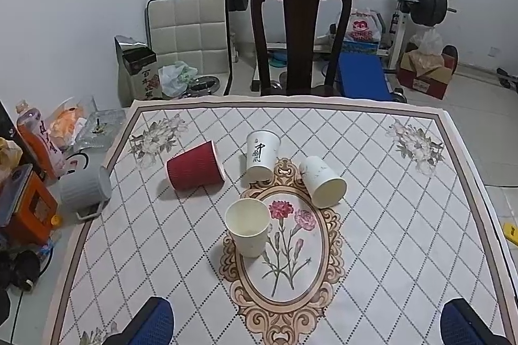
**Question:** If the white paper cup at [327, 189] tows the red cup at [196, 167] behind it, which way is the pair heading in the image, left or right? Answer in JSON.
**Answer:** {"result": "right"}

**Question:** To slide the red cup at [196, 167] horizontally in the image until it touches the white paper cup at [327, 189], which way does the red cup at [196, 167] move, right or left? Answer in JSON.
**Answer:** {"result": "right"}

